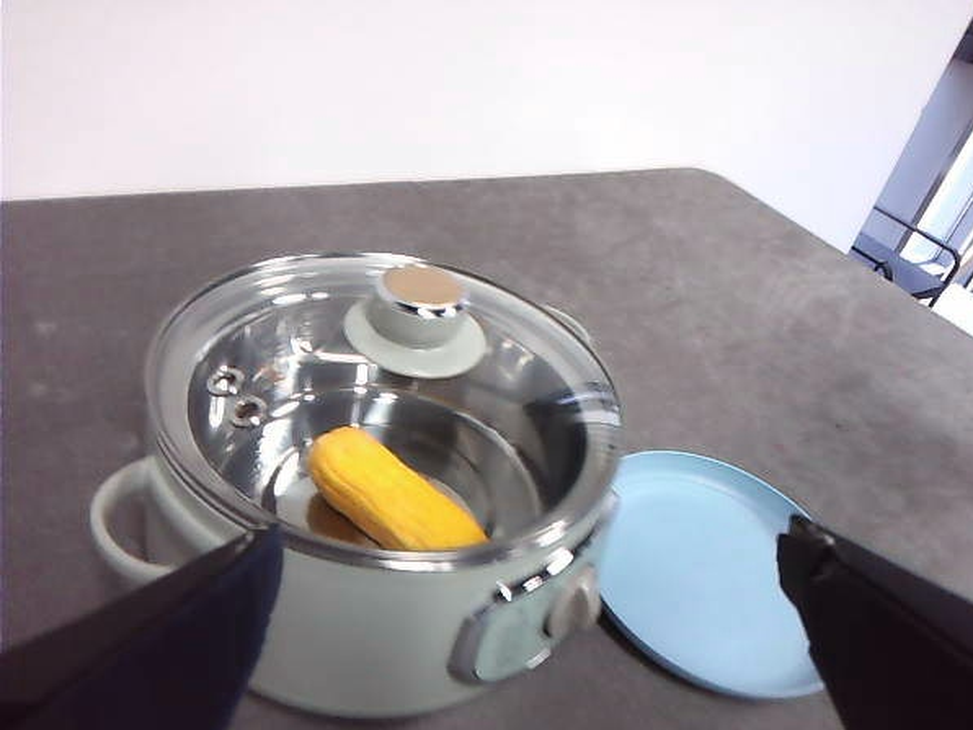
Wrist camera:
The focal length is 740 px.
Q1. Along the gripper's pointing direction, would the lid seen at (487, 396) lie beyond a 200 millimeters advance? Reply YES or NO.
A1. YES

Q2. Aligning with the plate seen at (688, 575). Lateral correction? Vertical correction? Reply in plain English.
A2. Slide 104 millimeters to the right and 220 millimeters down.

Q3. Left/right offset of the corn seen at (356, 474) with respect to the end effector? Reply in plain English.
A3. 96 millimeters to the left to line up with the corn seen at (356, 474).

Q4. how far do the fingers have to go forward to get to the plate seen at (688, 575)
Reply in plain English.
A4. Estimated 313 millimeters.

